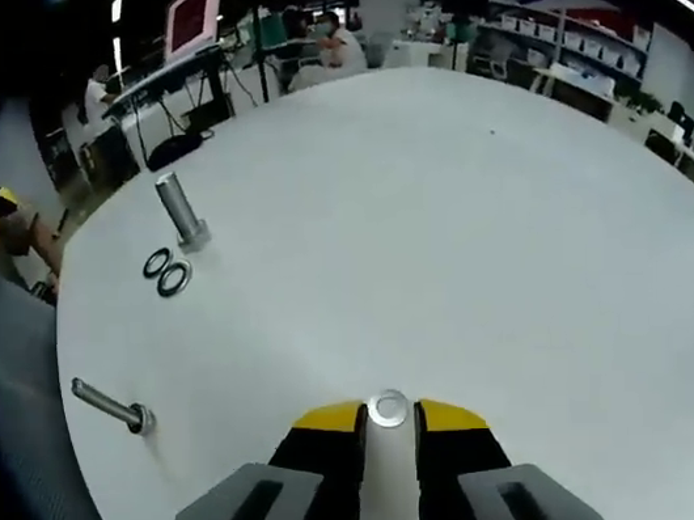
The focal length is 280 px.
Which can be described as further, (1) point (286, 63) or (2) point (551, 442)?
(1) point (286, 63)

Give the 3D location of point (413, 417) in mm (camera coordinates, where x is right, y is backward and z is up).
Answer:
(30, -115, -75)

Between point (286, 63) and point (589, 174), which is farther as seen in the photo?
point (286, 63)

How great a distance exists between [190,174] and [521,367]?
0.423 m

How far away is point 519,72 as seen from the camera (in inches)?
134.66

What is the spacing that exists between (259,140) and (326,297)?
0.310m

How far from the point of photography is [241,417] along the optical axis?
0.399 feet

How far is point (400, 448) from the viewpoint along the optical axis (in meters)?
0.104

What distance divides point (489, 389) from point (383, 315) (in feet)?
0.239

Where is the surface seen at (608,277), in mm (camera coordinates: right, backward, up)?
(210, -149, -9)

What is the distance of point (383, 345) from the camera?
0.468ft

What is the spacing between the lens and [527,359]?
123 mm

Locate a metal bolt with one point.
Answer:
(181, 212)

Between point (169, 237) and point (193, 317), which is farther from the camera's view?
point (169, 237)

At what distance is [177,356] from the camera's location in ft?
0.487

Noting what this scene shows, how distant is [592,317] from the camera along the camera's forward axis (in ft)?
0.427

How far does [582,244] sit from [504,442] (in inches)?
7.23

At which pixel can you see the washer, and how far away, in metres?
[388,410], 0.118 metres

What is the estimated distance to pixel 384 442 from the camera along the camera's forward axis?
0.353 feet
